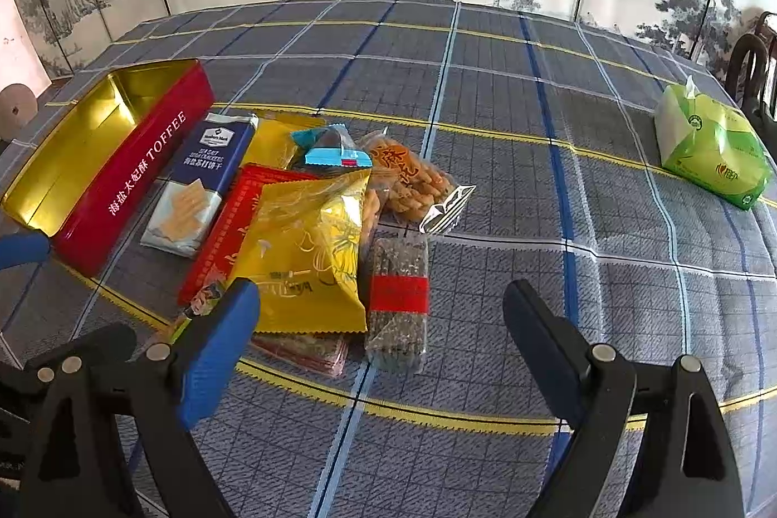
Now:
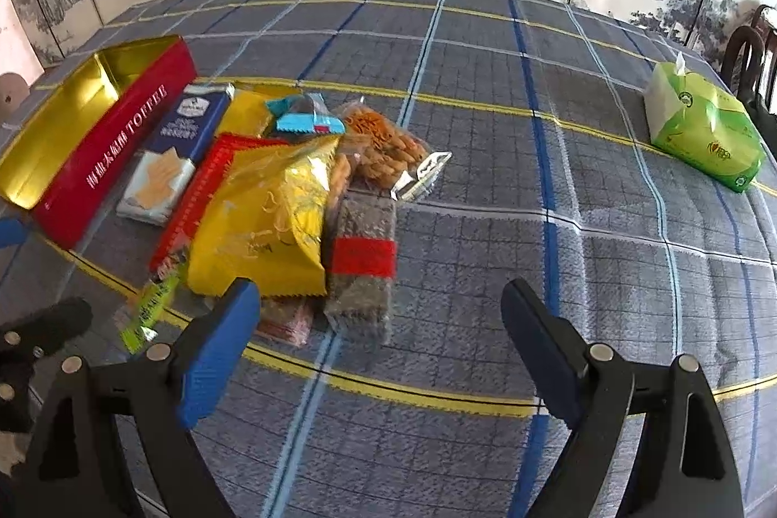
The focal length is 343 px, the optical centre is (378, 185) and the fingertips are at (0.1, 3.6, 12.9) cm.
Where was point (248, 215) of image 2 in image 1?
[284, 254]
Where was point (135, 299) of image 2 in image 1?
[167, 332]
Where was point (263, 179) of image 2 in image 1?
[298, 218]
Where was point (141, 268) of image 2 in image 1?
[172, 301]
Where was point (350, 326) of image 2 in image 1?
[386, 358]
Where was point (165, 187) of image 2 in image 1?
[191, 220]
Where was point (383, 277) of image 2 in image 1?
[419, 313]
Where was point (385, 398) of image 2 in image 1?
[418, 422]
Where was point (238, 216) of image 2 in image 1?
[274, 254]
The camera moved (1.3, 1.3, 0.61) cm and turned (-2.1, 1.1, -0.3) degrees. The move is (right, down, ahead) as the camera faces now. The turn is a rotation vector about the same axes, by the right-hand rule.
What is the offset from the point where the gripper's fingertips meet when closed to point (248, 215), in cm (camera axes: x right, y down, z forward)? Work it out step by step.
Match in image 1: (284, 254)
Lens distortion: too large to triangulate
Estimated depth ≈ 15.0 cm
Right of the camera ≈ -6.0 cm
Down from the camera ≈ 1.4 cm
Offset = (right, down, depth) − fingertips = (-6.0, 1.4, 15.0) − (0.1, 3.6, 12.9) = (-6.1, -2.2, 2.1) cm
Between the fingers? no
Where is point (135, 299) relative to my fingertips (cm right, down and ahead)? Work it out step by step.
Match in image 1: (167, 332)
Lens distortion: too large to triangulate
Estimated depth ≈ 14.8 cm
Right of the camera ≈ -13.6 cm
Down from the camera ≈ 6.4 cm
Offset = (right, down, depth) − fingertips = (-13.6, 6.4, 14.8) − (0.1, 3.6, 12.9) = (-13.7, 2.8, 1.9) cm
Between the fingers? no
